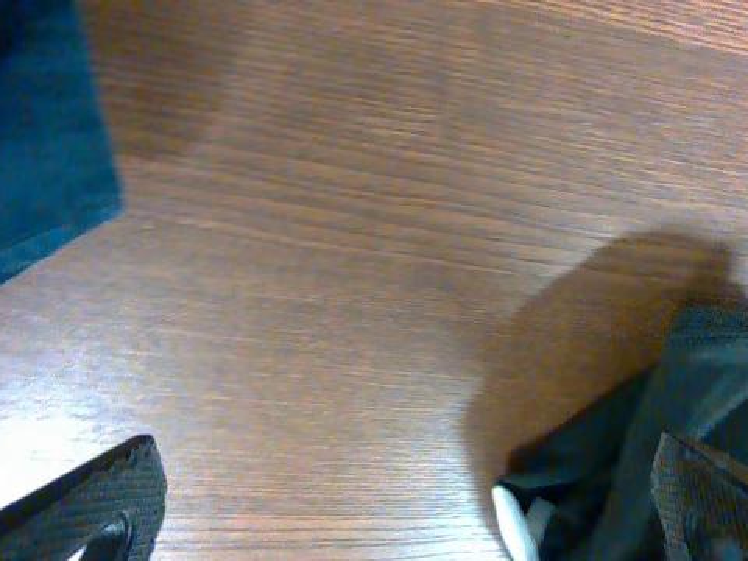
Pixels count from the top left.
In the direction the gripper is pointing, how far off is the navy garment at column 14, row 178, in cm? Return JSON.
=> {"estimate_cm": 7}
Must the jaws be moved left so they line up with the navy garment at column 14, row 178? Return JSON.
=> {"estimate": true}
